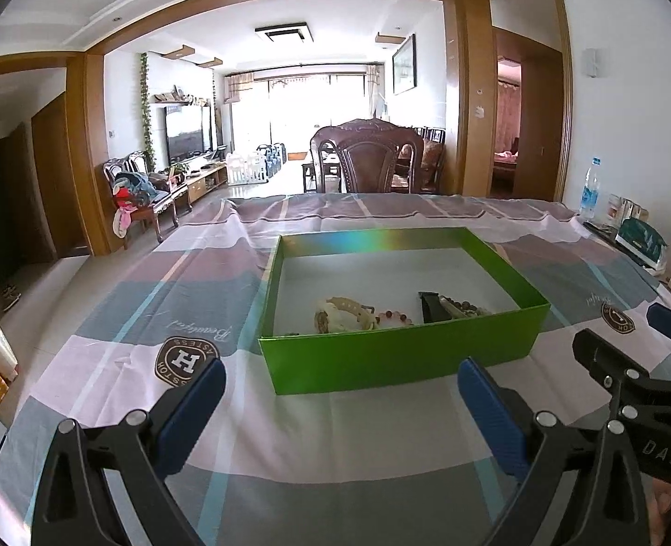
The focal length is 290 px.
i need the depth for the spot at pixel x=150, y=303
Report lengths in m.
0.375
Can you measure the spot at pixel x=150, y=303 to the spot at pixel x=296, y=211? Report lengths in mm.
429
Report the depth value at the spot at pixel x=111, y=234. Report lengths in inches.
96.2
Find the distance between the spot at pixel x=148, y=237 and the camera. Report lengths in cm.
278.7
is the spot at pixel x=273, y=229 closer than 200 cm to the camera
Yes.
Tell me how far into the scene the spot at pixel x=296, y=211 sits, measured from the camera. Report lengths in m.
0.705
